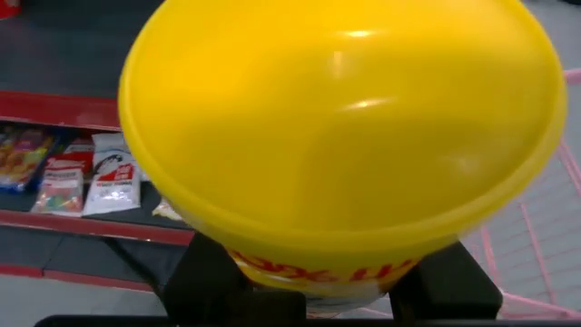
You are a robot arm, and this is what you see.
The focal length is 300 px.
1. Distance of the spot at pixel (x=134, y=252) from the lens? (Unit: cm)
109.9 cm
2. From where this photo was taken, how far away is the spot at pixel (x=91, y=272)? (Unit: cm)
107.3 cm
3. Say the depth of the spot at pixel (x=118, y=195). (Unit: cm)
75.1 cm
